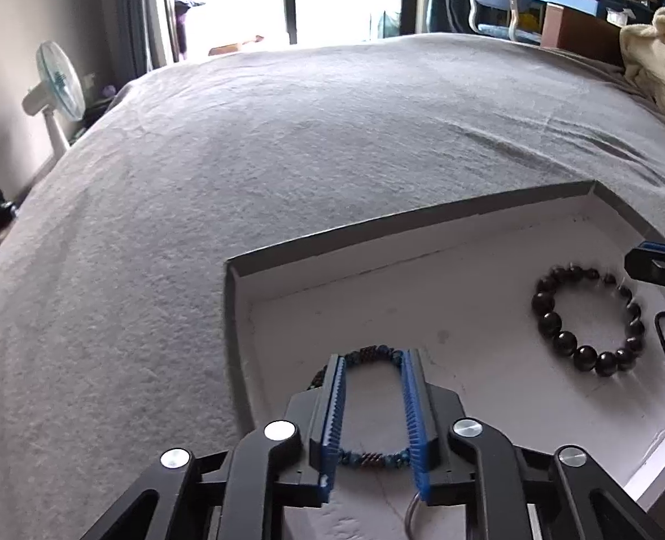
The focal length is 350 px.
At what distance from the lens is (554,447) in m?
0.124

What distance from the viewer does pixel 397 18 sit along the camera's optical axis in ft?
6.261

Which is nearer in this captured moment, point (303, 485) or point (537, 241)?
point (303, 485)

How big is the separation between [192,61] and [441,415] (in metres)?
0.882

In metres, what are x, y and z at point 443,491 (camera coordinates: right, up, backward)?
(0.022, -0.047, -0.060)

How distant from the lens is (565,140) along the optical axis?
34.9 centimetres

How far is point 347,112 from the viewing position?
39.5cm

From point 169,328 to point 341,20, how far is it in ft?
8.432

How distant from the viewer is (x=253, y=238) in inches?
9.41

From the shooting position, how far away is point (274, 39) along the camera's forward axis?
216.7 cm

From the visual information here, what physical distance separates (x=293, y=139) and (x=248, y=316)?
22.9 cm

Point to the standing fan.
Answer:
(57, 92)

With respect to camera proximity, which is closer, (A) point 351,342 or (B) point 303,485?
(B) point 303,485

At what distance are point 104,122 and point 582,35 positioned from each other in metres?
1.308

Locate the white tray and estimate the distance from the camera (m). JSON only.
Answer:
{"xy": [231, 301], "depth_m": 0.163}

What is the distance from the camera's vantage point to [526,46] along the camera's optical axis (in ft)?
2.385

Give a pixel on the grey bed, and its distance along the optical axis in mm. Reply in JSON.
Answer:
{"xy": [262, 160], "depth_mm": 318}

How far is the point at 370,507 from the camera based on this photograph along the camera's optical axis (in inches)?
4.59

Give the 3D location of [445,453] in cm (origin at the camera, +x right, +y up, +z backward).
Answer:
(2.5, -4.3, -6.9)

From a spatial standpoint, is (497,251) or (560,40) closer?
(497,251)
